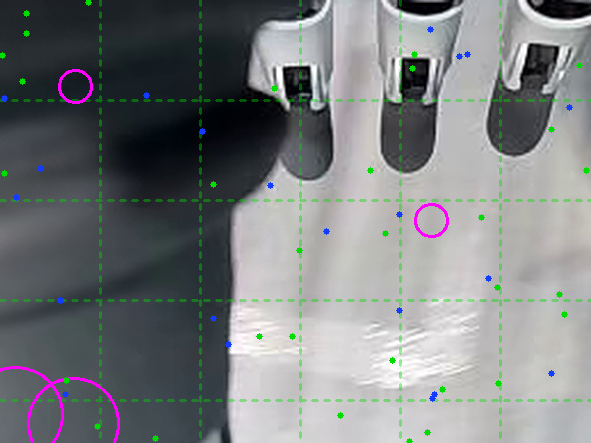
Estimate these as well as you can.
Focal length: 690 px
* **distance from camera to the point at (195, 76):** 5.6 centimetres
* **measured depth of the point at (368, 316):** 67.4 centimetres
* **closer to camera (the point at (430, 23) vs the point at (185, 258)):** the point at (185, 258)
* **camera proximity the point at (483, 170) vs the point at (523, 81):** the point at (523, 81)
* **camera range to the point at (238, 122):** 6.0 centimetres
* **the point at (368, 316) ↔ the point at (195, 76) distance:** 63.2 centimetres
